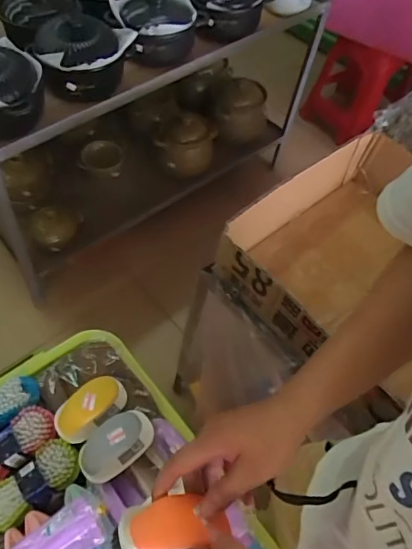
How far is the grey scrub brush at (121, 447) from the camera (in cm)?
63.2
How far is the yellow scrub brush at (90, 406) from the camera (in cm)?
66.3
